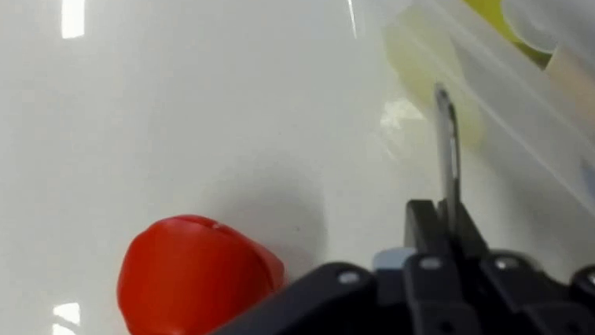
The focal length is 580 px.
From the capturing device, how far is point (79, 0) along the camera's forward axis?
12.18 inches

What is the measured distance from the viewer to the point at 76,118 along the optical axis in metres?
0.284

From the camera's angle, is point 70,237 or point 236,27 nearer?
point 70,237

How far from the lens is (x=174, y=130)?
27.2cm

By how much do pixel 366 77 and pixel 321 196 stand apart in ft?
0.199

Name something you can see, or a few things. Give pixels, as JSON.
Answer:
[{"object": "thin metal handle", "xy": [447, 147]}]

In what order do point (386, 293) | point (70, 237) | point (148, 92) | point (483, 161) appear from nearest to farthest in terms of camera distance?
point (386, 293)
point (483, 161)
point (70, 237)
point (148, 92)

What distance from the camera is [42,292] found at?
255 millimetres

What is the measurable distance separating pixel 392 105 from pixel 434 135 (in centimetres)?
2.3

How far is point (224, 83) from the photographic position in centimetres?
27.6

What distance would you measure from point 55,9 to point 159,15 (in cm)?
5.8

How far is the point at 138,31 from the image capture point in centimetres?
29.6

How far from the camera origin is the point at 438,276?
12.0 centimetres

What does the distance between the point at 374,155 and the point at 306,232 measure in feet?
0.147

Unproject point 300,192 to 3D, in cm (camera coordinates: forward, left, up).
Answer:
(25.1, -0.2, -1.1)

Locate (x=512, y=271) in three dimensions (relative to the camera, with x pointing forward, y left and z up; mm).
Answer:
(122, -47, -23)

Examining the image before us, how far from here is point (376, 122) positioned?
256 millimetres

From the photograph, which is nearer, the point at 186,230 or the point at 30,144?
the point at 186,230
